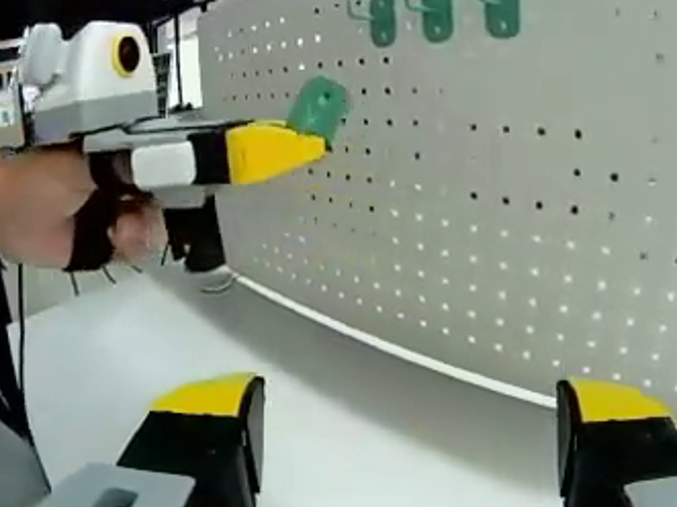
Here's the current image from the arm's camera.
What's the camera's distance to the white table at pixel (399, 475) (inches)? 11.6 inches
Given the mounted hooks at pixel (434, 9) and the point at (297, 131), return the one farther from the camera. the mounted hooks at pixel (434, 9)
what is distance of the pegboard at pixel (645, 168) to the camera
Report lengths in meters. 0.212 meters
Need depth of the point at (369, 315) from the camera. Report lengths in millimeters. 444 millimeters
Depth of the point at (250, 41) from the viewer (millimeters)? 430 millimeters
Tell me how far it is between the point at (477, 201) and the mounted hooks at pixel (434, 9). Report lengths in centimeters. 14.7 centimeters
